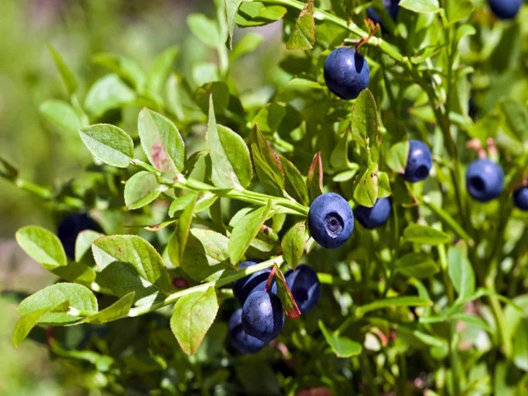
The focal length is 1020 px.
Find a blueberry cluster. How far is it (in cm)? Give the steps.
Pixel: (268, 305)
Edge pixels: (230, 338), (312, 269)
Size in pixels = √((312 - 230)² + (338 - 269)²) = 107 px
Actual size ≈ 1.7 cm
Distance from the camera = focal length × actual size / size in pixels = 1020 × 1.7 / 107 = 16.2 cm
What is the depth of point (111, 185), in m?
0.22
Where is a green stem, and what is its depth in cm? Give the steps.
Pixel: (204, 287)
Edge pixels: (128, 315), (282, 258)
Size in pixels = √((282 - 128)² + (315 - 258)²) = 164 px
Actual size ≈ 2.6 cm
Distance from the camera = focal length × actual size / size in pixels = 1020 × 2.6 / 164 = 16.2 cm
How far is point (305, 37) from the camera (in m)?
0.16
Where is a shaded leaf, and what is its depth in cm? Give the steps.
Pixel: (193, 318)
Edge pixels: (181, 348), (210, 287)
Size in pixels = √((210 - 181)² + (348 - 287)²) = 68 px
Actual size ≈ 1.0 cm
Distance from the camera = focal length × actual size / size in pixels = 1020 × 1.0 / 68 = 15.0 cm
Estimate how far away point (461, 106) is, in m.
0.21
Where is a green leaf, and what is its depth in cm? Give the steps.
Pixel: (228, 155)
Edge pixels: (209, 97), (239, 187)
Size in pixels = √((239 - 209)² + (187 - 97)²) = 95 px
Actual size ≈ 1.5 cm
Distance from the camera = focal length × actual size / size in pixels = 1020 × 1.5 / 95 = 16.1 cm
